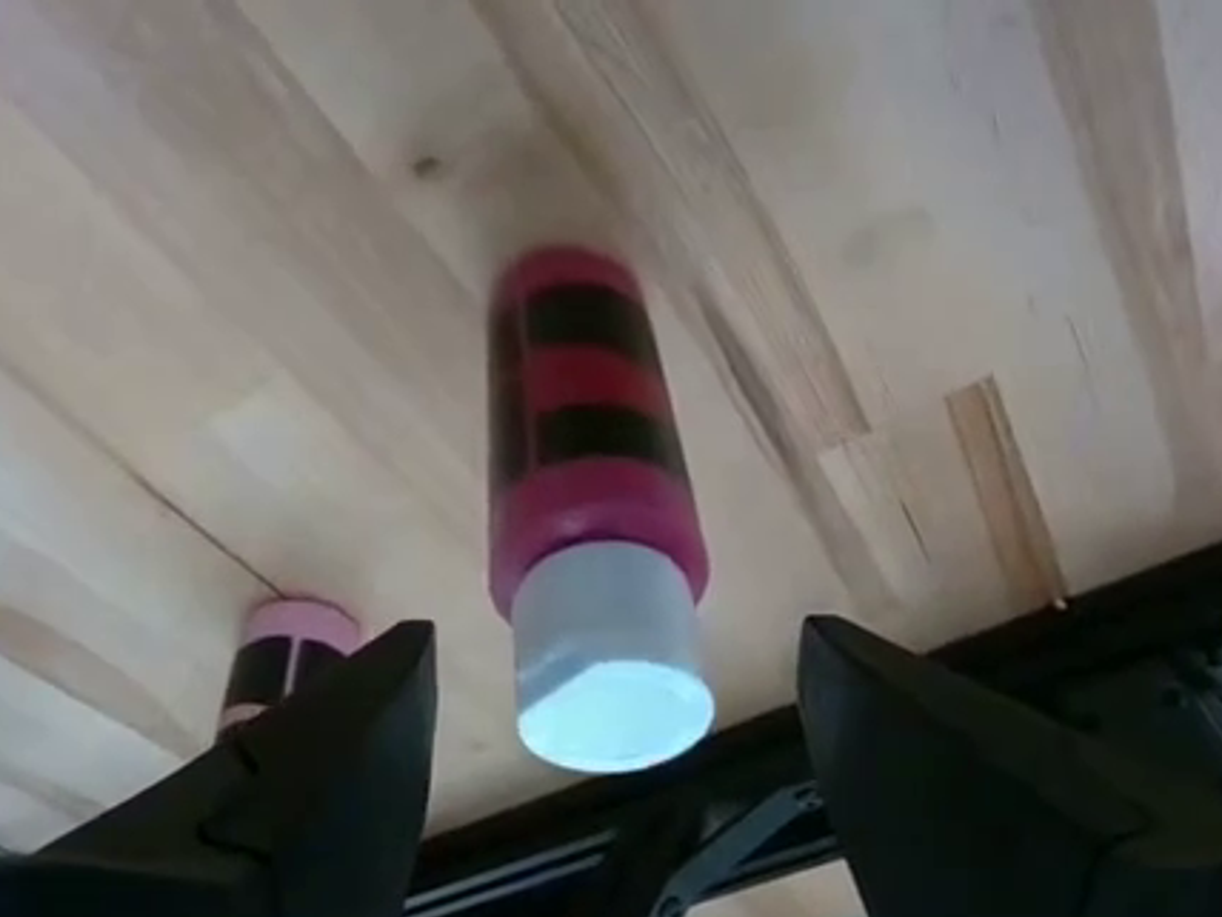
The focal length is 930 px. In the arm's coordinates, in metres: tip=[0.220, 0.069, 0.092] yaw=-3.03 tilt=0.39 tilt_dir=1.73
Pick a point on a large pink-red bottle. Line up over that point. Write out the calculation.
Large pink-red bottle: at (598, 569)
Spot straight below the gripper: (622, 496)
Gap right in the image ≈ -0.004 m
Gap up in the image ≈ -0.005 m
Image right, in the arm's axes = (cos(yaw), sin(yaw)) = (cos(-3.03), sin(-3.03)) = (-0.994, -0.111)
Image up, in the arm's axes = (-sin(yaw), cos(yaw)) = (0.111, -0.994)
Move = gap right · image right + gap up · image up = -0.004 · (-0.994, -0.111) + (-0.005) · (0.111, -0.994) = (0.003, 0.005) m
Goal = tip + move = (0.220, 0.069) + (0.003, 0.005) = (0.223, 0.074) m
Distance to move = √(0.003² + 0.005²) = 0.006 m
Lined up already (within 0.02 m)? 0.006 < 0.02, so yes
